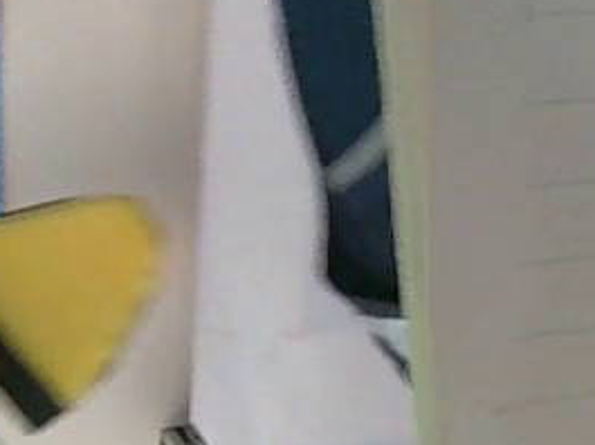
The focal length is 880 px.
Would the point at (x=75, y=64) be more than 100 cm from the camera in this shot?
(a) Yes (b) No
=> b
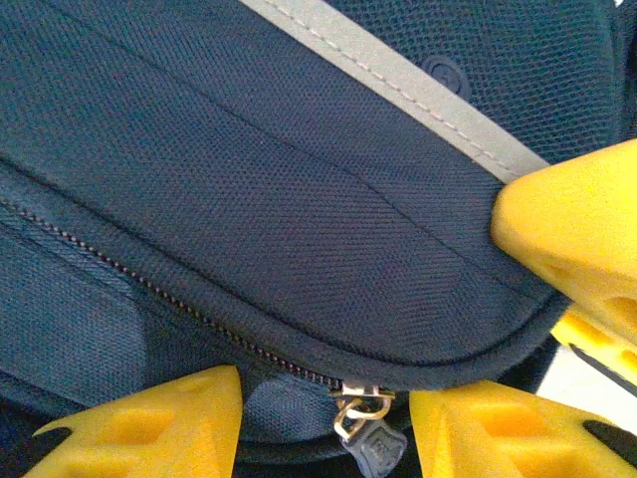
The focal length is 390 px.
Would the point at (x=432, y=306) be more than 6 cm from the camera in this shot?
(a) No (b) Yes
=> b
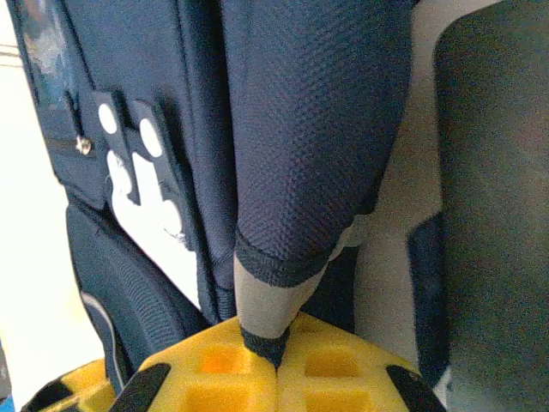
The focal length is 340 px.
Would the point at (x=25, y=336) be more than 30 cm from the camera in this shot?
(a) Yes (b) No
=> a
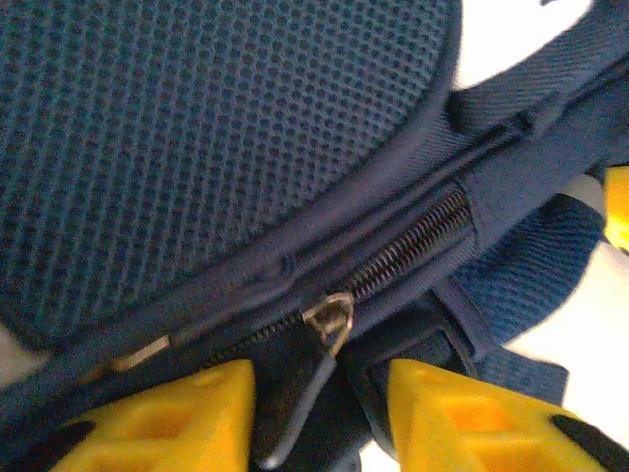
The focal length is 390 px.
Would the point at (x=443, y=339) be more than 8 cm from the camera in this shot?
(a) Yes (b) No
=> a
